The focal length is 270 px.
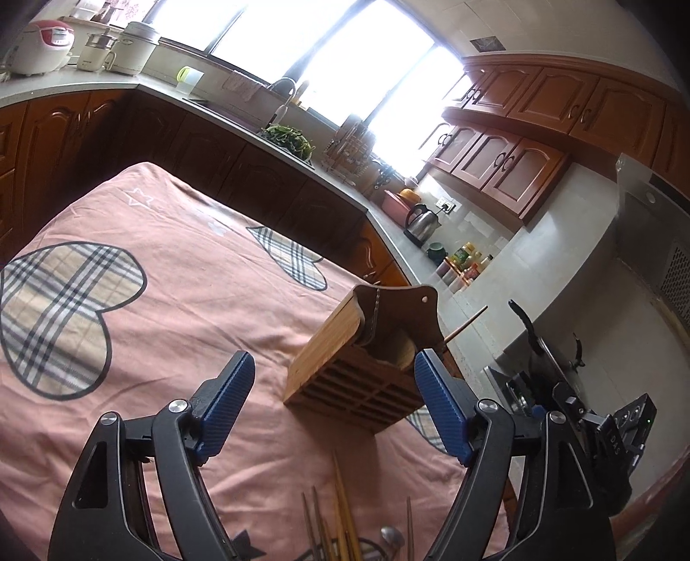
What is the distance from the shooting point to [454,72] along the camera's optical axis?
4.873ft

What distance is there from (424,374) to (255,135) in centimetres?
131.6

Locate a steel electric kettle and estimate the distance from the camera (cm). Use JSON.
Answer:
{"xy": [423, 222], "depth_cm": 151.7}

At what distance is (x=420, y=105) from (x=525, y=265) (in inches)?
64.11

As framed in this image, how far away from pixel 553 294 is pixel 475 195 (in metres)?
0.79

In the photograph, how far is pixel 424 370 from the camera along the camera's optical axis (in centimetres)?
10.3

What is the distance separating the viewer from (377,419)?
0.29m

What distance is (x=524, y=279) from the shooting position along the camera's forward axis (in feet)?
2.73

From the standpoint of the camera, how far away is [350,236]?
4.636ft

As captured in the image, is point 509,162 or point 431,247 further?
point 431,247

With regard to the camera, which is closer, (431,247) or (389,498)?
(389,498)

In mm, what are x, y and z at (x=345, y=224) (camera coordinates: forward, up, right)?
(1409, 315, 73)

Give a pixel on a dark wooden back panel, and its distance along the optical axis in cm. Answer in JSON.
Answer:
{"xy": [399, 310], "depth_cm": 28.6}

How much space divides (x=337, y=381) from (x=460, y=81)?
2165mm

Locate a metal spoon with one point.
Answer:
(391, 537)

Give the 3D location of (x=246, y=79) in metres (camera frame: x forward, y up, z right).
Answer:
(1.272, 1.306, -0.545)

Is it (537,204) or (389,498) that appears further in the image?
(537,204)

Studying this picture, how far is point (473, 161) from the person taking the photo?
1.23m

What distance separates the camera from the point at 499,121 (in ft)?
3.39

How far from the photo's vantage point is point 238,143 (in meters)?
1.07
